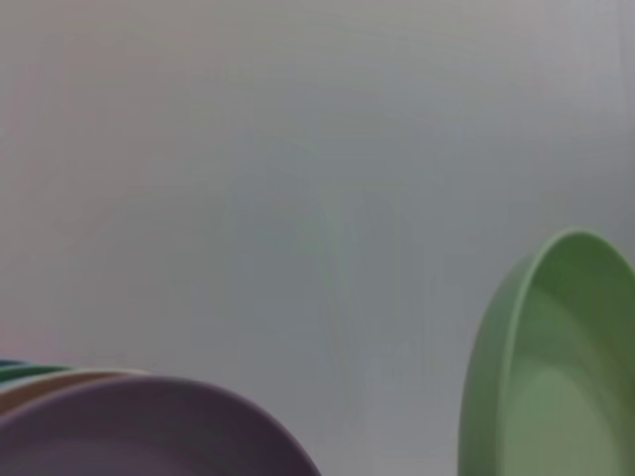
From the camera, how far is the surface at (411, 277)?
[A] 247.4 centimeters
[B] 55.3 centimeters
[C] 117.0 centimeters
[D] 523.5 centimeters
[B]

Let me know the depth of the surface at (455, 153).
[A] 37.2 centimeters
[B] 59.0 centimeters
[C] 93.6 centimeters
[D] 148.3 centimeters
[B]

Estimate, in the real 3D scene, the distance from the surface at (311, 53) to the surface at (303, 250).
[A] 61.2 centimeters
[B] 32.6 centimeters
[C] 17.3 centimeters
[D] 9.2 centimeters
[C]

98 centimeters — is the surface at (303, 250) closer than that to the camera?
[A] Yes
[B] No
[A]

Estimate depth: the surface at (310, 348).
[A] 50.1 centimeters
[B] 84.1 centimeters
[A]

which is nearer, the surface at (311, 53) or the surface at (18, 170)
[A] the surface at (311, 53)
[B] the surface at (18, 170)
[B]

